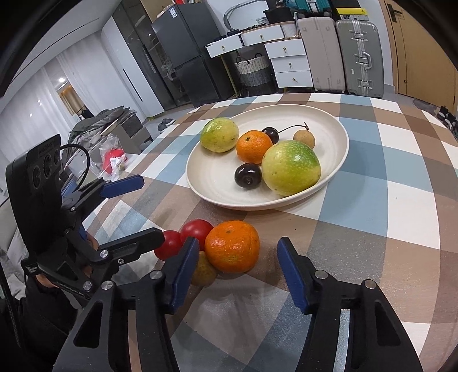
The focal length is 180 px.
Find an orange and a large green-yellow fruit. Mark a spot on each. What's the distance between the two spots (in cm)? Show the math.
Orange: at (232, 242), depth ~ 11.4 cm
Large green-yellow fruit: at (291, 168), depth ~ 12.8 cm
Difference in the image plane ~ 6.8 cm
Depth difference = 12.8 - 11.4 = 1.4 cm
Total distance = sqrt(difference in the image plane**2 + depth difference**2) = sqrt(6.8**2 + 1.4**2) = 6.9 cm
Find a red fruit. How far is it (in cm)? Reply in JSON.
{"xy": [197, 229], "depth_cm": 14.0}
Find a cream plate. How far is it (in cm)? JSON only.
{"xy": [210, 171], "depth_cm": 22.7}
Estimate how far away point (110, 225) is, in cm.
25.0
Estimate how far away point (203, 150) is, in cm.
24.5
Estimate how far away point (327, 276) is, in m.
0.073
